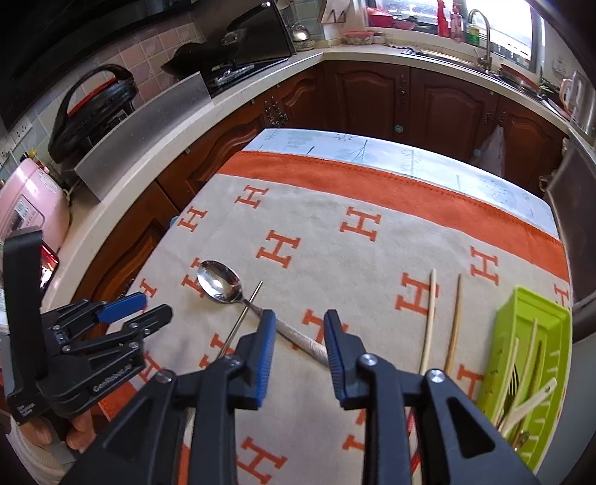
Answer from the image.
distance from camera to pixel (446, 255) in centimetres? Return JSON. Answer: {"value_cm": 23.2}
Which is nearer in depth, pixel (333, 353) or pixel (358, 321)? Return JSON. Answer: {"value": "pixel (333, 353)"}
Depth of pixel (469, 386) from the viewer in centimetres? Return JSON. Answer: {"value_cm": 15.3}
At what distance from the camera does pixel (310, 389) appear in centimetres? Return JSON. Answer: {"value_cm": 19.0}
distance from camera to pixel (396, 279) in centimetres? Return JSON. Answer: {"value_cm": 23.2}
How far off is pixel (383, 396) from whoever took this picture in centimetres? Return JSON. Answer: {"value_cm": 5.9}
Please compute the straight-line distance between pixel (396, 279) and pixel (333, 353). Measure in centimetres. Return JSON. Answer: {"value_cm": 17.1}
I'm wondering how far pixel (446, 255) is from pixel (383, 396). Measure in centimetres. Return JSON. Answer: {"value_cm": 23.4}
